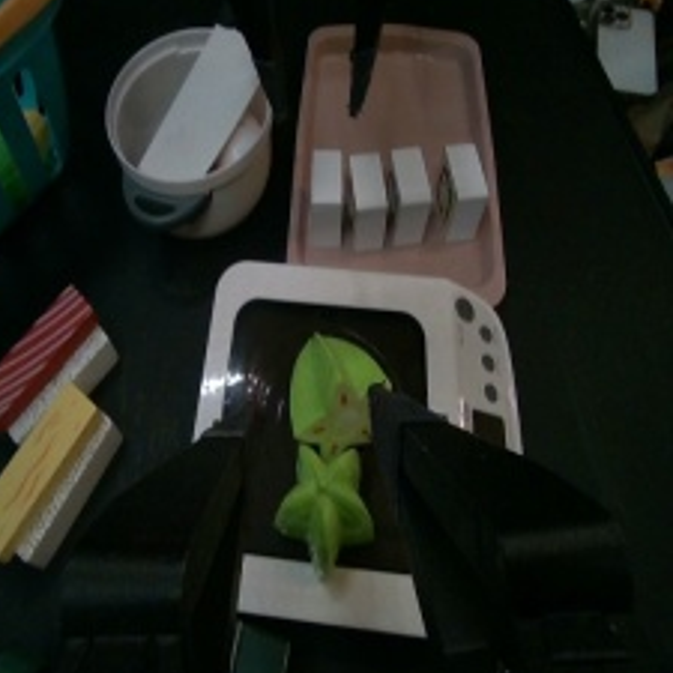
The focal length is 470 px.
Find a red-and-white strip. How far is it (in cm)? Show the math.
Position in the image: (22, 372)
Endpoints: (19, 345), (52, 375)
Apparent size = √((52 - 19)² + (375 - 345)²) = 45 px
Actual size ≈ 2.6 cm
Depth = focal length × actual size / apparent size = 470 × 2.6 / 45 = 27.2 cm
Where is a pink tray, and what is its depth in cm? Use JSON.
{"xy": [426, 88], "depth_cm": 41.2}
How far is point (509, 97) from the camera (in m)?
0.408
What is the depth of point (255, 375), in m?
0.290
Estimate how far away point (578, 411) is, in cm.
30.1
